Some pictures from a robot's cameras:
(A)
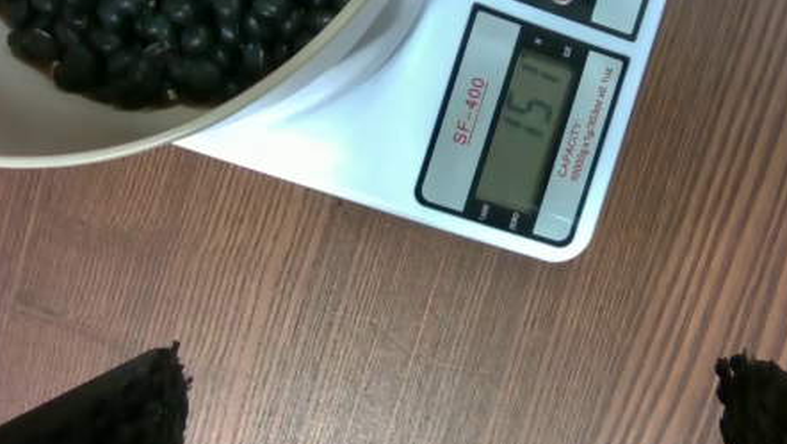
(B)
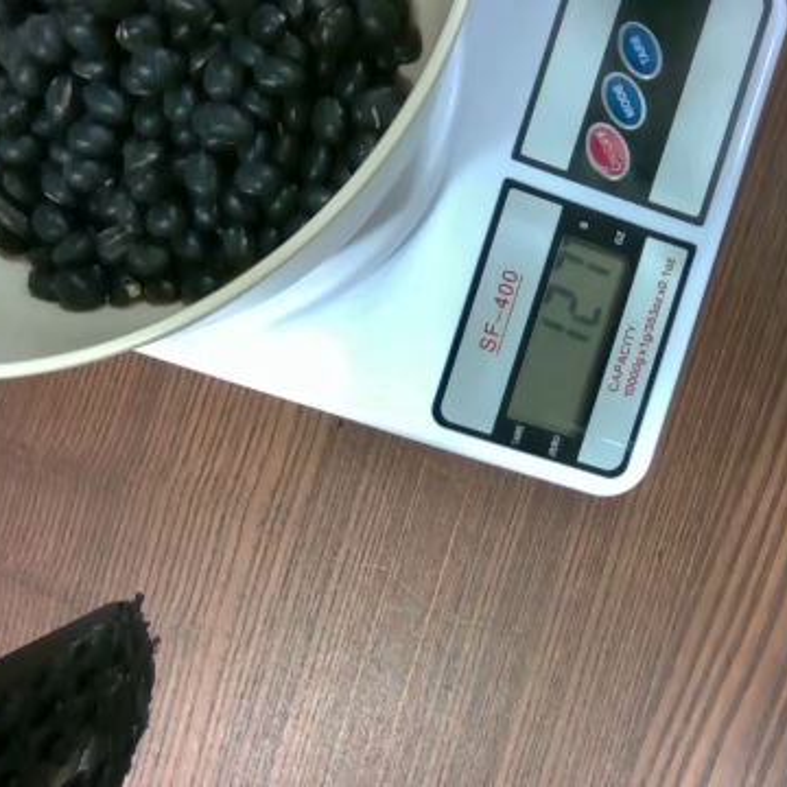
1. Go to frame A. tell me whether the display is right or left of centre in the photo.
right
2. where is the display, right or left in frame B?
right
